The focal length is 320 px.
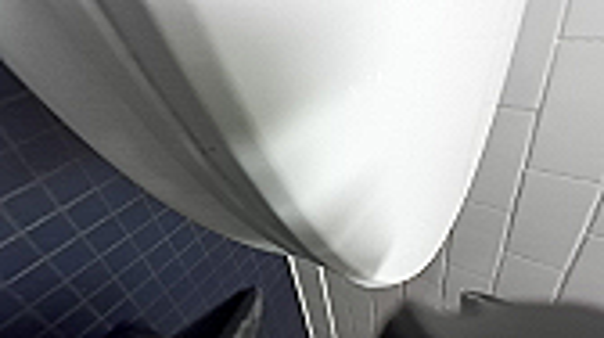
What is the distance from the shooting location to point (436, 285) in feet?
2.104

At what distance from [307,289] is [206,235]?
45.6 centimetres

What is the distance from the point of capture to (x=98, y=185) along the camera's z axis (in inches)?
19.09

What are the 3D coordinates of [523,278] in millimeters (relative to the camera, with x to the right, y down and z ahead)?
(359, 160, 511)

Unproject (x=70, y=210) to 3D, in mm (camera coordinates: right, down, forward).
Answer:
(-327, 46, 461)

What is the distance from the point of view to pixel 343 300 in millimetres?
910

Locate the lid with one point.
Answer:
[361,116]

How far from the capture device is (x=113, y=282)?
0.535m

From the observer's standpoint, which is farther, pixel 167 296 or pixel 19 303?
pixel 167 296

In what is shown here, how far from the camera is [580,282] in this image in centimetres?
45.6

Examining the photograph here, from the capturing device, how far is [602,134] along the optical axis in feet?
1.154

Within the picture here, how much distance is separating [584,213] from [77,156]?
2.231 ft

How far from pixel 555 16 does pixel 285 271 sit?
2.676 feet

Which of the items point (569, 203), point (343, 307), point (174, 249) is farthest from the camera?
point (343, 307)

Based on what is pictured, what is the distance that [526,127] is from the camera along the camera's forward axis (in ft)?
1.279

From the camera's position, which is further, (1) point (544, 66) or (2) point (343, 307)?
(2) point (343, 307)

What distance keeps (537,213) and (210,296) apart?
63.3 cm

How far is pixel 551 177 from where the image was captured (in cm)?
40.5
